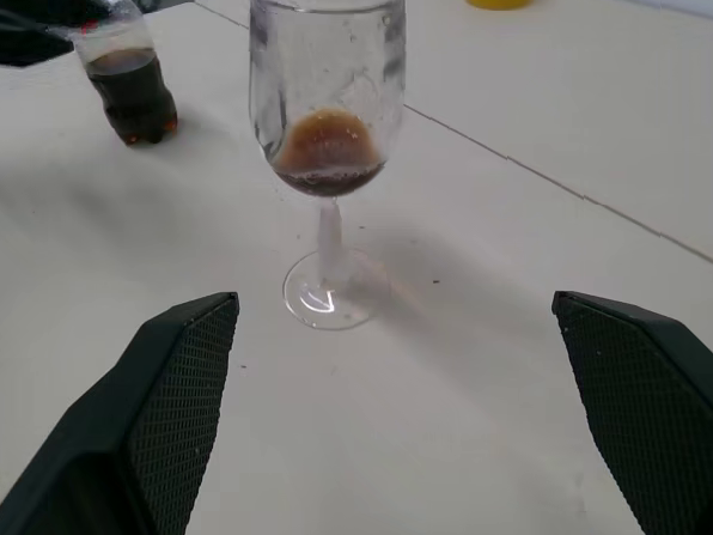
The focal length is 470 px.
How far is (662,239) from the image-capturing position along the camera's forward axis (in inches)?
12.07

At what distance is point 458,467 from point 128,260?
0.251m

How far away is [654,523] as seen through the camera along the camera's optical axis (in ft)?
0.233

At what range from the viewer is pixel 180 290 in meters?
0.301

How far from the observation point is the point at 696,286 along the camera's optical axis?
0.917 ft

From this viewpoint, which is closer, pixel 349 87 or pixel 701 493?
pixel 701 493

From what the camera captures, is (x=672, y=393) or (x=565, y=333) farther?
(x=565, y=333)

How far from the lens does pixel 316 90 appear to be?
0.178 metres

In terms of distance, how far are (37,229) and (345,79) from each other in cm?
29.9

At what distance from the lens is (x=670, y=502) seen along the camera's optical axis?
68mm

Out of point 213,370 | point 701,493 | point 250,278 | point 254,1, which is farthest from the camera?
point 250,278

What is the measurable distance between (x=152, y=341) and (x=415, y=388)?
0.636ft

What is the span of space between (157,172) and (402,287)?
0.785 ft

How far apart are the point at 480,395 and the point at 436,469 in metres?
0.046

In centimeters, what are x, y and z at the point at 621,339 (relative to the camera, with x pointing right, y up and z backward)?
(4.5, -1.2, -7.9)

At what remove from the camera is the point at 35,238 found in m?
0.343

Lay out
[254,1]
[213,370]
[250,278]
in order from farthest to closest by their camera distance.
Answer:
[250,278], [254,1], [213,370]

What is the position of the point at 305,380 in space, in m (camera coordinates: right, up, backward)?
(-0.028, -0.061, -0.254)

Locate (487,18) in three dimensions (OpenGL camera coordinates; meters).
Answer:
(0.163, 0.309, -0.576)

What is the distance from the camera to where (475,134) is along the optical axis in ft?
1.314

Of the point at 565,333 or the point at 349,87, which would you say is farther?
the point at 349,87

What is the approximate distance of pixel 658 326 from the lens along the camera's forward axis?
7.5 centimetres
